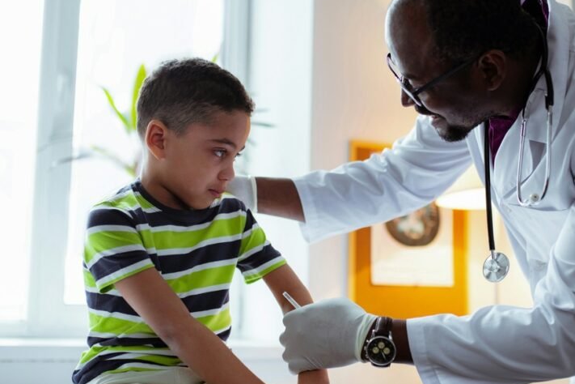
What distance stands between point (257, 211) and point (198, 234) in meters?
0.30

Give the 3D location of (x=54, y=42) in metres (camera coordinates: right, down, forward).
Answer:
(-0.80, -0.52, 2.41)

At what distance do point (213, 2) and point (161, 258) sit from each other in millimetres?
1782

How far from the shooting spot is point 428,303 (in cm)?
245

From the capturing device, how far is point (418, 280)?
2443mm

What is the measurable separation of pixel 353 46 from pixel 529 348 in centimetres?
160

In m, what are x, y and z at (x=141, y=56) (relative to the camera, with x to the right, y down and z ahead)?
(-0.54, -0.51, 2.60)

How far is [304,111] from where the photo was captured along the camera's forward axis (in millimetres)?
2377

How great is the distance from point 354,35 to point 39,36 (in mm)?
1105

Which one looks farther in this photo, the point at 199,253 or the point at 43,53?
the point at 43,53

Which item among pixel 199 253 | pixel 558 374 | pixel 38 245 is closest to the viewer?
pixel 558 374

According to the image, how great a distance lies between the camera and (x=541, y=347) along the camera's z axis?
1.07m

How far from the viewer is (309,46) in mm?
2387

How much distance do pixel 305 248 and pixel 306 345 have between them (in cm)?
109

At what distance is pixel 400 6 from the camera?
3.87 feet

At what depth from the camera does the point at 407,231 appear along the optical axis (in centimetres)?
245

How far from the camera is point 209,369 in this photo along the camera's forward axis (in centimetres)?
112

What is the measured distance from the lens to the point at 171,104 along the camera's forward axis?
133 centimetres

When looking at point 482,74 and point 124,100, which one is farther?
point 124,100

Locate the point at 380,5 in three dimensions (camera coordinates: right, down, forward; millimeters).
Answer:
(346, -691, 2546)

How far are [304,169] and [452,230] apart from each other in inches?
25.2

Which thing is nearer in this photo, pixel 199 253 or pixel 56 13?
pixel 199 253

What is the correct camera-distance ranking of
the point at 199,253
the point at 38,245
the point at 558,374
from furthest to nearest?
the point at 38,245, the point at 199,253, the point at 558,374
